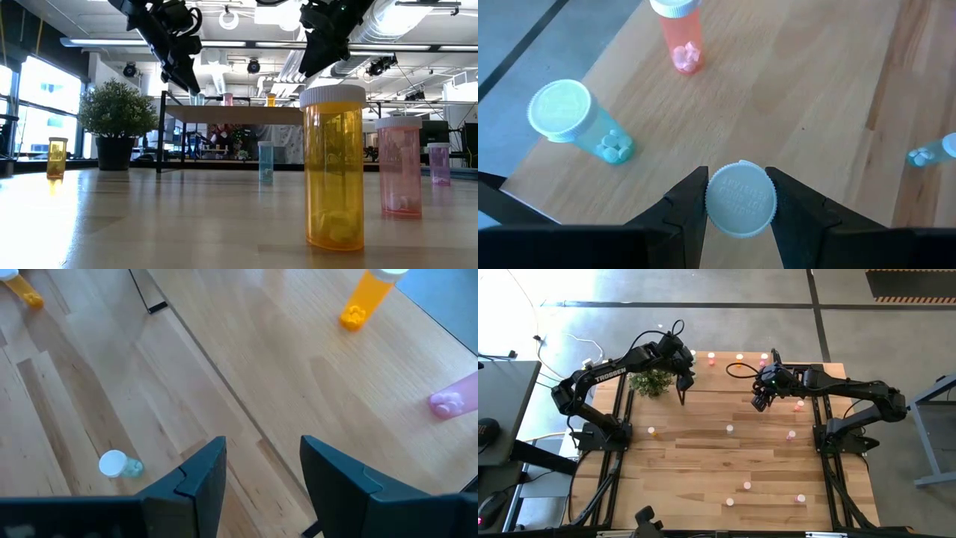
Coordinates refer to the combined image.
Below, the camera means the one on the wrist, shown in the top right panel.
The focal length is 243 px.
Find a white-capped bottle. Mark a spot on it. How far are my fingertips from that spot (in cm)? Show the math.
Where the fingertips would meet: at (741, 179), depth ≈ 11.0 cm
White-capped bottle: at (739, 198), depth ≈ 8.5 cm
Forward = object depth − fingertip depth = 8.5 − 11.0 = -2.5 cm
Right of the fingertips ≈ -0.3 cm
Down from the fingertips ≈ 0.3 cm
Distance = √(forward² + right² + down²) = √((-2.5)² + (-0.3)² + 0.3²) = 2.5 cm
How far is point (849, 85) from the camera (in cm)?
17.1
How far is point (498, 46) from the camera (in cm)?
137.0
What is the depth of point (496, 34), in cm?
139.8
